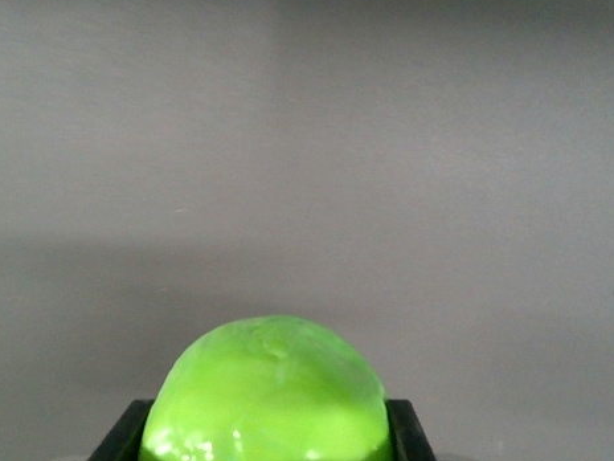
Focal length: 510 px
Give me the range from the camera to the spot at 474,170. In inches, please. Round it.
14
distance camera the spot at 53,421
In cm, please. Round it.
40
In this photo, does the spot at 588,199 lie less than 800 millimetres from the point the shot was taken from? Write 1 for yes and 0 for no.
1
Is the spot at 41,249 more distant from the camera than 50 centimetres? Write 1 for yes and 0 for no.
0
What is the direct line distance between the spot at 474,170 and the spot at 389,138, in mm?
63
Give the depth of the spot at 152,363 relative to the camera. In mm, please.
388
